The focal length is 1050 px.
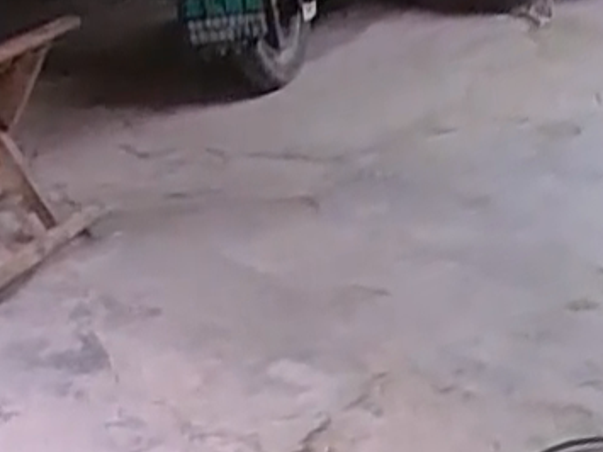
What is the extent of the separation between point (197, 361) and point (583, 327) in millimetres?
518

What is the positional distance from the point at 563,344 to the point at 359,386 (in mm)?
279

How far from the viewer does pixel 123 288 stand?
1.48 meters

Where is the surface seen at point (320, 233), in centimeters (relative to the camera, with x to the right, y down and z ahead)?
(2.9, 1.2, 166.4)

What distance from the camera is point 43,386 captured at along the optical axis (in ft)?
4.33

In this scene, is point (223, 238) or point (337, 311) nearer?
point (337, 311)

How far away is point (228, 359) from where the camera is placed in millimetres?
1340

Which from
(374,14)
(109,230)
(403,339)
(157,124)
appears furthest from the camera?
(374,14)

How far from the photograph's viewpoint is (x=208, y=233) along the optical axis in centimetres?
165.7

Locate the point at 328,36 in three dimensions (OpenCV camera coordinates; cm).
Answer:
(6.4, -45.9, 261.0)

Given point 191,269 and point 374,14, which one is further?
point 374,14

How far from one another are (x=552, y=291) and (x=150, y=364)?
0.58m

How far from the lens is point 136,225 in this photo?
163.1 centimetres

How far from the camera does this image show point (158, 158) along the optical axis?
197.1 cm

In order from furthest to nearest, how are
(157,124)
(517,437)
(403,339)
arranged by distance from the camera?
(157,124) > (403,339) > (517,437)

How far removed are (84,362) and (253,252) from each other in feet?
1.18

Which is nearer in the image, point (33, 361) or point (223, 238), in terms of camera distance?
point (33, 361)

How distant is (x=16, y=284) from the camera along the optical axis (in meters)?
1.53

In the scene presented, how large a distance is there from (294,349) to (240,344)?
0.235 ft

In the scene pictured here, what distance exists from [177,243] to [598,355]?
0.62m

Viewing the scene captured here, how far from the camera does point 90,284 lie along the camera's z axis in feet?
4.94

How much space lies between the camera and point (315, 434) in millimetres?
1255

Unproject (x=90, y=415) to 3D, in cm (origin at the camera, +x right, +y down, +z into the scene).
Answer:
(-26.2, 23.5, 128.7)
